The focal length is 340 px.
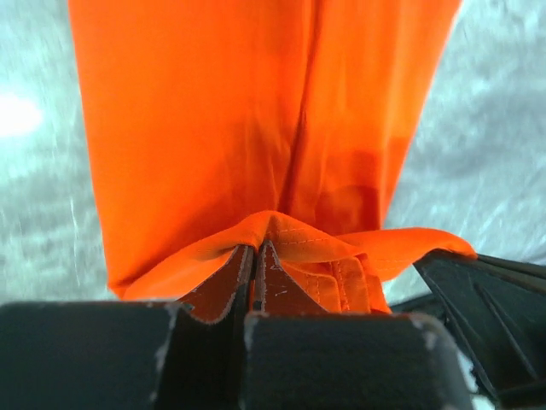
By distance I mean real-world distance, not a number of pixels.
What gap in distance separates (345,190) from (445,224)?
15.5 cm

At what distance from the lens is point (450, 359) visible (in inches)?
1.22

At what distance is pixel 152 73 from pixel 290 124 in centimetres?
8.6

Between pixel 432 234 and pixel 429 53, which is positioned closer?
pixel 432 234

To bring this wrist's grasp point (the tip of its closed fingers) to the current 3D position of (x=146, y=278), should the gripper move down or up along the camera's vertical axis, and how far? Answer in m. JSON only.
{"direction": "down", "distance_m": 0.028}

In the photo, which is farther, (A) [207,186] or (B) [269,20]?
(A) [207,186]

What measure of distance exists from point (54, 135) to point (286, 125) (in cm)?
12.6

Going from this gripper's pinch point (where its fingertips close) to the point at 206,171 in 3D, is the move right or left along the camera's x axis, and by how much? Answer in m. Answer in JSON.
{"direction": "left", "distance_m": 0.034}

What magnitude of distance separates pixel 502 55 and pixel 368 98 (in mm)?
123

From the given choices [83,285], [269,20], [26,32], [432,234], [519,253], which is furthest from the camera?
[519,253]

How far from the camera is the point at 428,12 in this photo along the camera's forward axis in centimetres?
19.9

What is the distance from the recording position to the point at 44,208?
17.8 cm

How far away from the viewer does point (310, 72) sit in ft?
0.643

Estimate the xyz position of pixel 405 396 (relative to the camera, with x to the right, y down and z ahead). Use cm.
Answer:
(1.2, 1.6, 2.9)

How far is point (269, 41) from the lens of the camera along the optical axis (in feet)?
0.581

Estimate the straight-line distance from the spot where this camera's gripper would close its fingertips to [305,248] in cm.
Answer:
4.4

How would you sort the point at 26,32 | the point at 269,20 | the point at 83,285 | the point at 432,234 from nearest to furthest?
the point at 26,32, the point at 269,20, the point at 432,234, the point at 83,285

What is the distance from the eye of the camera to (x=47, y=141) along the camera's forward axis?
0.162 metres

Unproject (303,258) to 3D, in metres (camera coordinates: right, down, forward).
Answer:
(0.018, 0.029, 0.187)

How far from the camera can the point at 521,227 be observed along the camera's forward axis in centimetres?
41.9

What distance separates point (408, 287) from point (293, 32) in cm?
31.3

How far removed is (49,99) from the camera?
0.503 ft

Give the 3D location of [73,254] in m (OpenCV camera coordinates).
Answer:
(-0.119, 0.028, 0.199)

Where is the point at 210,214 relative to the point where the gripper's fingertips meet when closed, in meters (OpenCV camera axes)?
(-0.034, -0.013, 0.070)

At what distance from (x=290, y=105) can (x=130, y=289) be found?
156 mm

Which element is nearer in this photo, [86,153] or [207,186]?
[86,153]

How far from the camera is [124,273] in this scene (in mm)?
216
